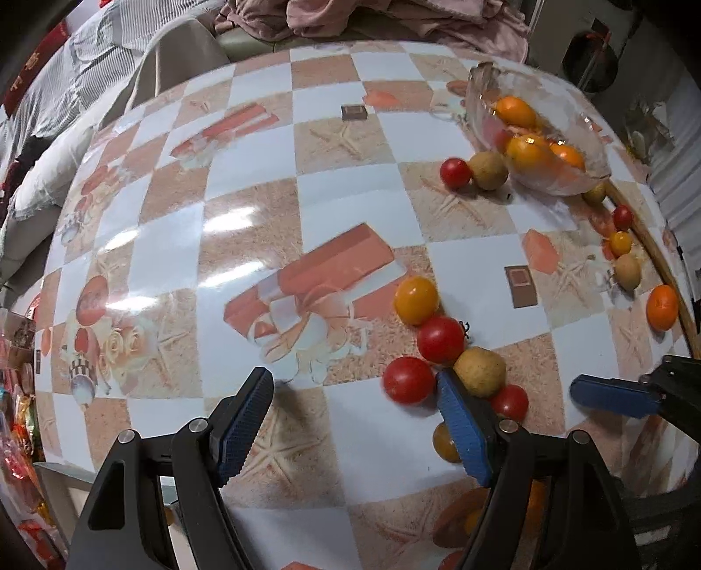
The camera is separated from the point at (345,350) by 5.0 inches.
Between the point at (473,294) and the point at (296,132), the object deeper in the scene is the point at (296,132).
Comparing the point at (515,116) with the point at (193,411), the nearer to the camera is the point at (193,411).
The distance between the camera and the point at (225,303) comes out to 5.3 inches.
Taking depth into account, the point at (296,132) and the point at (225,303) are 5.3 inches apart.
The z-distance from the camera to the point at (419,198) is 6.0 inches.
